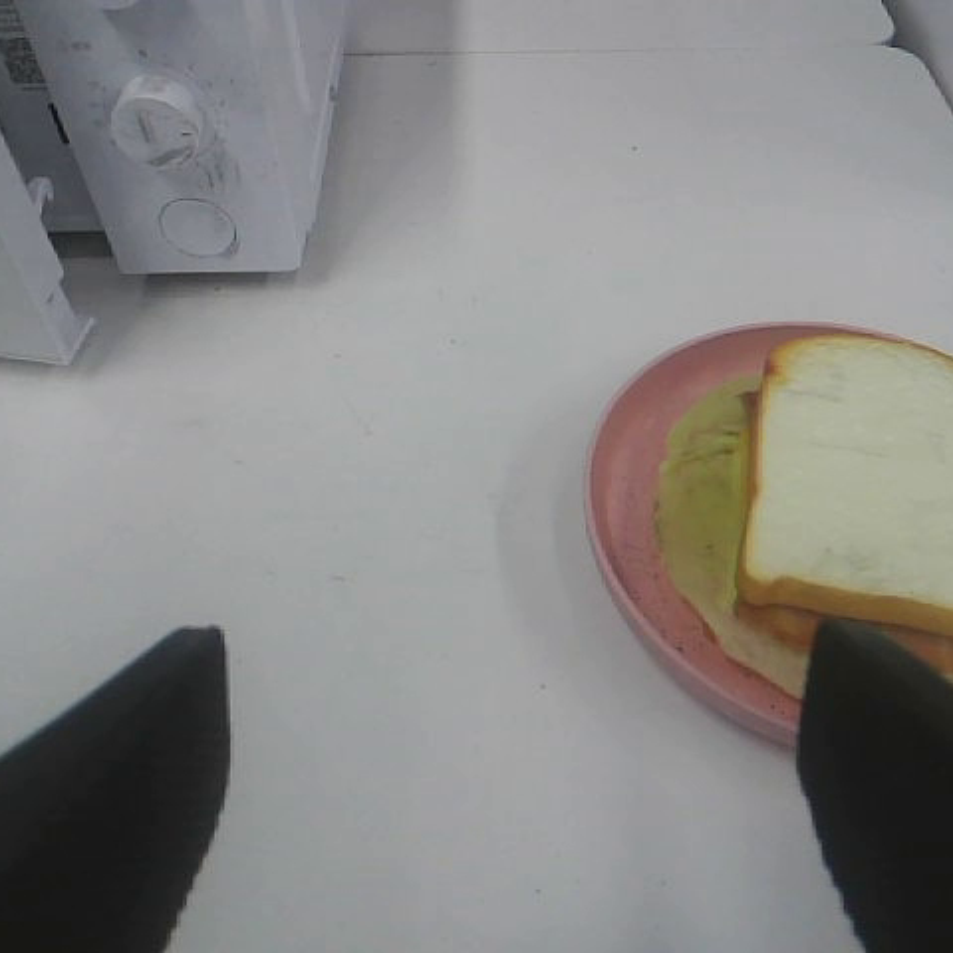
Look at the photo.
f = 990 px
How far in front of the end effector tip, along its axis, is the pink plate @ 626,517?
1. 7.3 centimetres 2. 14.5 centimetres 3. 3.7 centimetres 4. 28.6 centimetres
4
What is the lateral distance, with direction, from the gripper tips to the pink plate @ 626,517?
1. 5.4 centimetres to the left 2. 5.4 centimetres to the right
2
